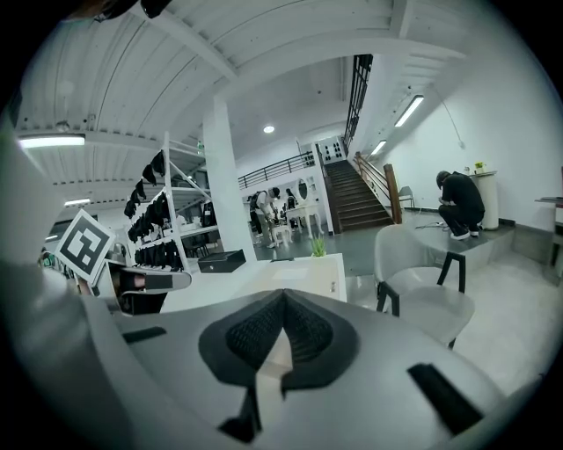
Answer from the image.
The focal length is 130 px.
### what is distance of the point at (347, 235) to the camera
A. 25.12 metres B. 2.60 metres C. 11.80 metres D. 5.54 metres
B. 2.60 metres

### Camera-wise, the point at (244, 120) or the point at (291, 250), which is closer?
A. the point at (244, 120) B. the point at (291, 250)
B. the point at (291, 250)

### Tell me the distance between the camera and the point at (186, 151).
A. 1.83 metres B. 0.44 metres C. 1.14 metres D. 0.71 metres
C. 1.14 metres

